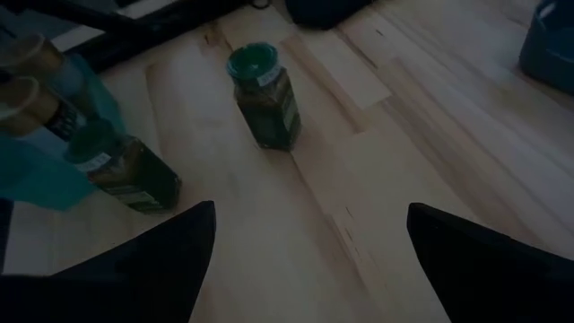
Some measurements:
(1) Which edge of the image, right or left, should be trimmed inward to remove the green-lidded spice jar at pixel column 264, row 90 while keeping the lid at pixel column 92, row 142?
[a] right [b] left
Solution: a
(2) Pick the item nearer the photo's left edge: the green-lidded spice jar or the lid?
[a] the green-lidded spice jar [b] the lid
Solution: b
